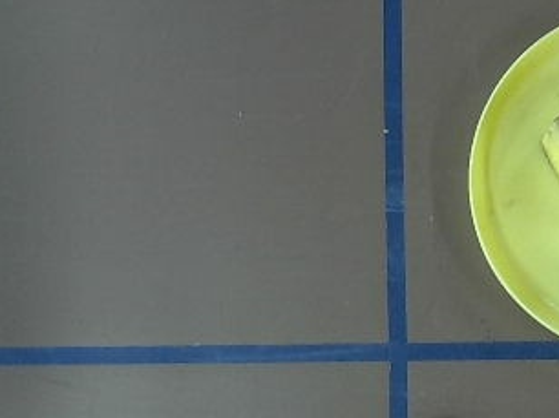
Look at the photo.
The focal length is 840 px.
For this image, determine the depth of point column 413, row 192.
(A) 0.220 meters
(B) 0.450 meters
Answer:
B
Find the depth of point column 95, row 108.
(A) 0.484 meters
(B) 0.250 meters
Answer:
A
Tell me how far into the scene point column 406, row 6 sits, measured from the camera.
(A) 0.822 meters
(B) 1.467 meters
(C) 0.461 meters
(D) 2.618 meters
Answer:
C
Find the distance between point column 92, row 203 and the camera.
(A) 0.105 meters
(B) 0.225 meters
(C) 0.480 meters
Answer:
C
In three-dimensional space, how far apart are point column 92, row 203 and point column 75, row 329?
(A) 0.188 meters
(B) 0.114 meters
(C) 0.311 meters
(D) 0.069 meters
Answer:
D
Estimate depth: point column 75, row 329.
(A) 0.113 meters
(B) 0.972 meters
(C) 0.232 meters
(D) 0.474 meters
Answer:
D
